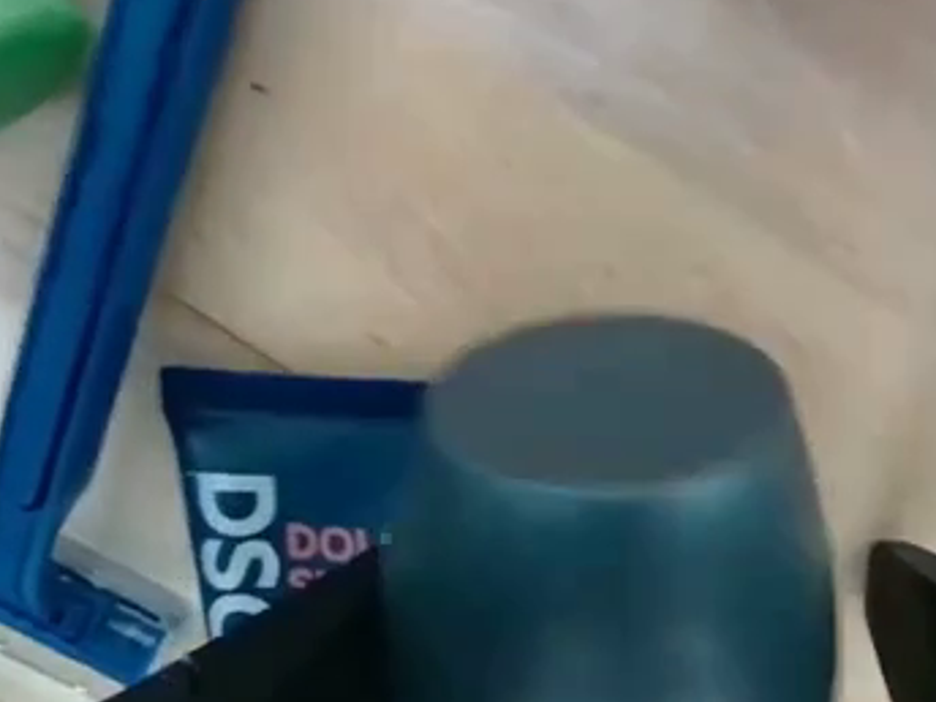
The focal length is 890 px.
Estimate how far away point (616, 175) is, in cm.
9.4
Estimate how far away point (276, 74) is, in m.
0.096
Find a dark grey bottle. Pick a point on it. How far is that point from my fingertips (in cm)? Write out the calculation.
Where the fingertips would meet: at (658, 595), depth: about 10.9 cm
Dark grey bottle: at (610, 553), depth: about 7.4 cm
Ahead = object depth - fingertip depth = 7.4 - 10.9 = -3.5 cm
Right of the fingertips: about -0.7 cm
Down from the fingertips: about -0.9 cm
Total distance = sqrt(ahead^2 + right^2 + down^2) = sqrt((-3.5)^2 + (-0.7)^2 + (-0.9)^2) = 3.7 cm
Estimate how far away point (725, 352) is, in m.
0.090
